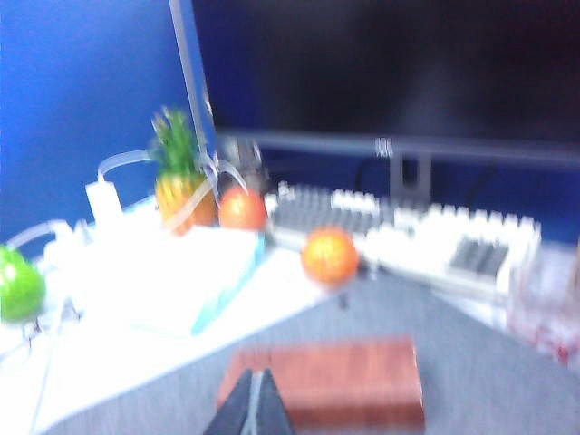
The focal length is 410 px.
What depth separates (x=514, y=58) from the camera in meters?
0.424

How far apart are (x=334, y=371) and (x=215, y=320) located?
0.222 meters

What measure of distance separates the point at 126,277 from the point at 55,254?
14.3 centimetres

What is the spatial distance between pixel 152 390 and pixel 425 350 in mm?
253

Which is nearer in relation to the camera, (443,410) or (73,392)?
(443,410)

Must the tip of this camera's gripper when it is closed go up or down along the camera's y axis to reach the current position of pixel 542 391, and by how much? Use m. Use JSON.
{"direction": "down", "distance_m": 0.099}

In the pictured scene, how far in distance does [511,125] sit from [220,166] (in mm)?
471

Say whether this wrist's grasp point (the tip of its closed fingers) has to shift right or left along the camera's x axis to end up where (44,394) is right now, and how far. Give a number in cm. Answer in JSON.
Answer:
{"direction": "left", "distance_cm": 25.0}

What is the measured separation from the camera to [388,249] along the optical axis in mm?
557

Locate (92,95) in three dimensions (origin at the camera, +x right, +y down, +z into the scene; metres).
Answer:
(-0.362, -0.216, 0.741)

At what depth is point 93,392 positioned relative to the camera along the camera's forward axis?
0.421 meters

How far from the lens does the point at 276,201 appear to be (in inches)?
29.04

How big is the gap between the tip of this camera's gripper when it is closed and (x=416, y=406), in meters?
0.245

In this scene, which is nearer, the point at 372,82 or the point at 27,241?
the point at 372,82

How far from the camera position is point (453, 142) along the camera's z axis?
0.493 metres

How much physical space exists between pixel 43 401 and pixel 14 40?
535 mm

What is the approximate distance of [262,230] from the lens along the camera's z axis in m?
0.655

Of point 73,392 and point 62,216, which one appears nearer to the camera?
point 73,392

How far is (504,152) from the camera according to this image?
466mm

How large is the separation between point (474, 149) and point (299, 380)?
331 mm

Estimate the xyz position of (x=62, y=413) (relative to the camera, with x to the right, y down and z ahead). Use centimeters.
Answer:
(-22.6, 19.2, 40.0)

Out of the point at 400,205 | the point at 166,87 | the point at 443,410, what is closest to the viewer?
the point at 443,410

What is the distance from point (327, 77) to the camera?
549 millimetres

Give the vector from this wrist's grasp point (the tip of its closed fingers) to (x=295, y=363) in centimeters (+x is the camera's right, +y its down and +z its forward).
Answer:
(1.0, 8.7, 25.1)

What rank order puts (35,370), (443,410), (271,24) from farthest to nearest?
(271,24)
(35,370)
(443,410)

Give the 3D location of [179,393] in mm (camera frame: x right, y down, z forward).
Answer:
(-105, 162, 377)

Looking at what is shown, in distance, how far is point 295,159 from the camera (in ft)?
2.615
